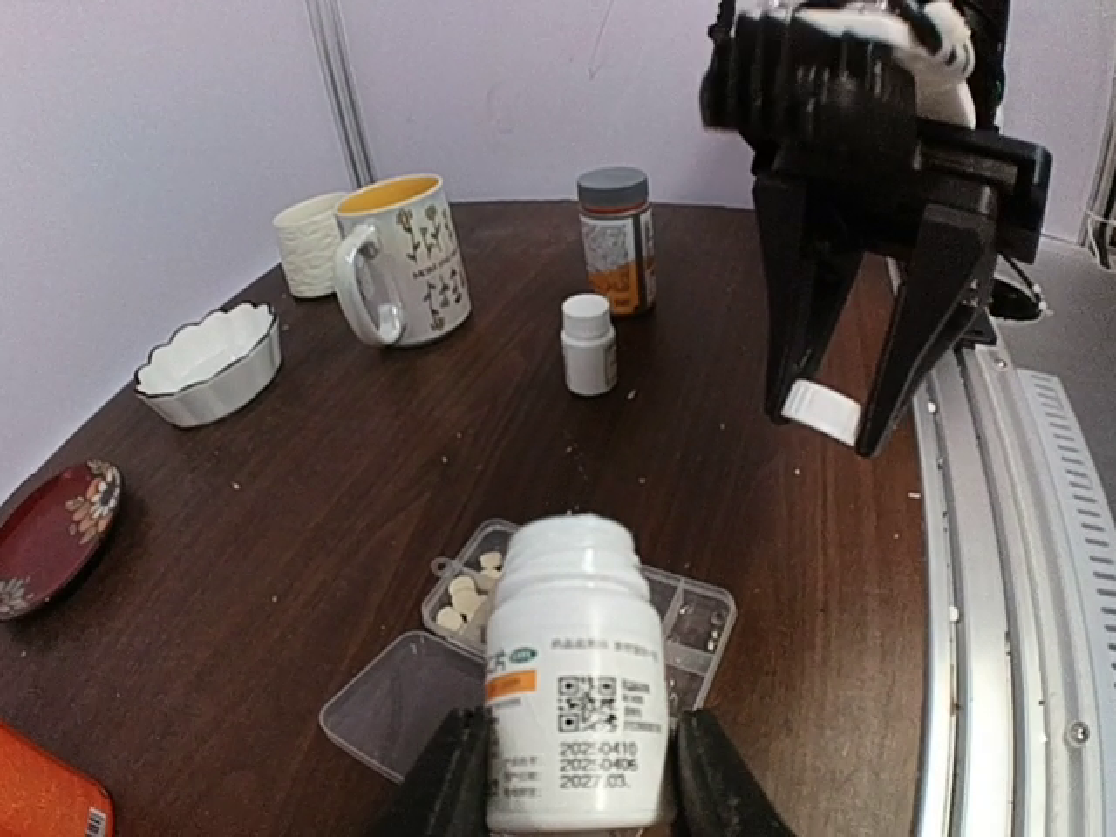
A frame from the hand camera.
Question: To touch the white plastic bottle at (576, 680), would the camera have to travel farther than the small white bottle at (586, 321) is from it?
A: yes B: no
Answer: B

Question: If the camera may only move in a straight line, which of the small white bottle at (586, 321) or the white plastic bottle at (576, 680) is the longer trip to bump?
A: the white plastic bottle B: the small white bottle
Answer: B

